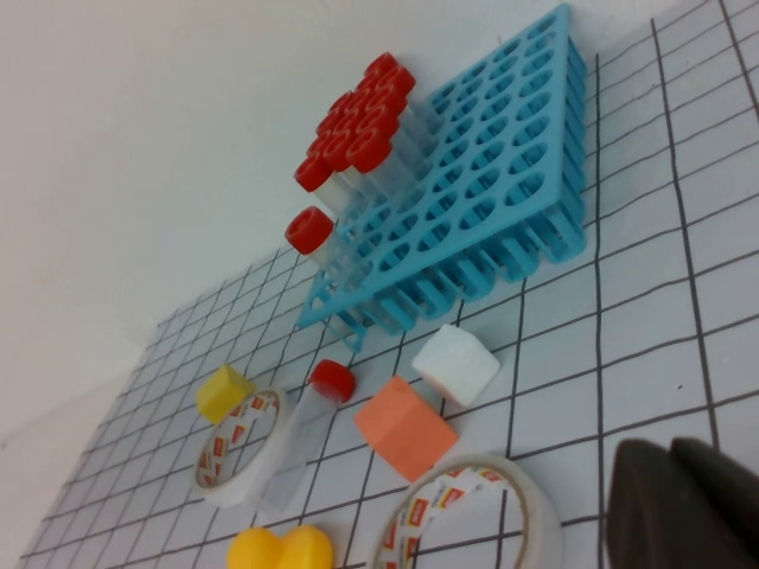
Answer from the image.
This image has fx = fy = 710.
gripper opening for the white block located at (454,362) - 4.1 centimeters
